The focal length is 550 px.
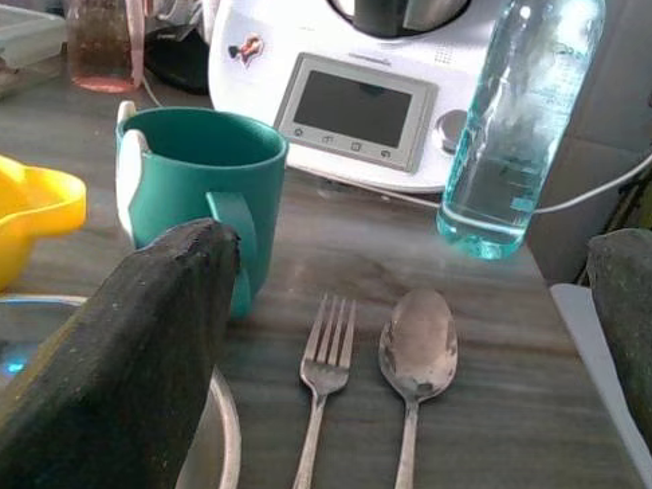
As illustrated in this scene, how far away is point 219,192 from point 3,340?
0.340 feet

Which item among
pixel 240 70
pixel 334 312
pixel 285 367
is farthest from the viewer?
pixel 240 70

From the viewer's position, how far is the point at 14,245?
0.243 metres

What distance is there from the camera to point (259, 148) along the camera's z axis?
0.959 ft

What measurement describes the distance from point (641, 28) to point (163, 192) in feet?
2.258

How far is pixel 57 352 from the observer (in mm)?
64

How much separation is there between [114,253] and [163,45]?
36.4 cm

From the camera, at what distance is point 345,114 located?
0.451m

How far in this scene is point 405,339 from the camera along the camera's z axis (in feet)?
0.923

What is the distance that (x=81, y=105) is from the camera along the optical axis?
52.1cm

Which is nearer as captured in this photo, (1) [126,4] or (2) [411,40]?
(2) [411,40]

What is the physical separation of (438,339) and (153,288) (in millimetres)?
226

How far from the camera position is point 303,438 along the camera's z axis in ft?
0.762

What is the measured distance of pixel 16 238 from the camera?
242mm

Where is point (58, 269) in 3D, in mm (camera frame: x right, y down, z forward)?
(-141, 12, 297)

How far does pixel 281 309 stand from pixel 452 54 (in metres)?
0.293

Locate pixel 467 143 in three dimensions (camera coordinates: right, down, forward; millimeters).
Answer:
(102, -73, 378)

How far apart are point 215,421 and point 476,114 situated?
0.269m

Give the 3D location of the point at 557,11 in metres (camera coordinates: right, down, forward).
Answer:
(0.142, -0.143, 0.313)

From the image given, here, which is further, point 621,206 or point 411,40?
point 621,206

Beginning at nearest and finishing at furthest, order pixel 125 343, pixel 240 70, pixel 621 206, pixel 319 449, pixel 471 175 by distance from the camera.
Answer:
pixel 125 343, pixel 319 449, pixel 471 175, pixel 240 70, pixel 621 206

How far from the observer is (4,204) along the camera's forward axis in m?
0.283

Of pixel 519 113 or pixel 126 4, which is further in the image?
pixel 126 4
